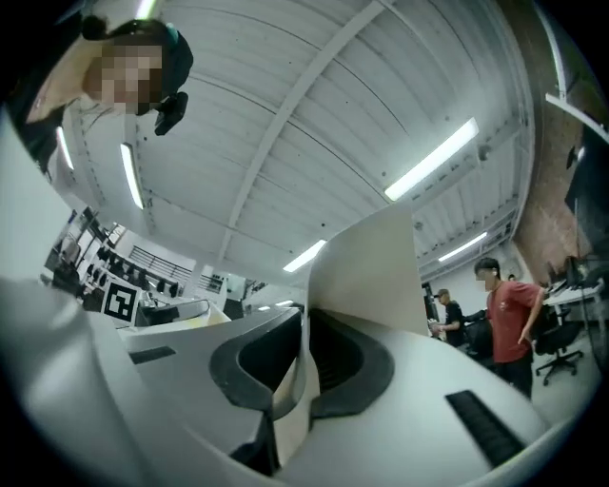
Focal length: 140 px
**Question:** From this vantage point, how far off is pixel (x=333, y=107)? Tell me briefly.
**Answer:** Pixel (x=333, y=107) sits about 3.5 feet away.

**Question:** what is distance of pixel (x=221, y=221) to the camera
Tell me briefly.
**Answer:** Around 7.8 feet.

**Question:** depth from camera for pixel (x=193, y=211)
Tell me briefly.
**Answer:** The camera is 7.1 feet from pixel (x=193, y=211).

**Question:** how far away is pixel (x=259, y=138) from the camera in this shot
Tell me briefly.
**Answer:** Around 4.4 feet.

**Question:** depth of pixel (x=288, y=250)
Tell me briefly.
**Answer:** Estimated at 9.9 feet.

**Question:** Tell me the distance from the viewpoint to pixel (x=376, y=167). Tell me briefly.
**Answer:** Roughly 5.0 feet.

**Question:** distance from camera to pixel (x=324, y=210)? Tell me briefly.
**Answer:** 6.9 feet, roughly.

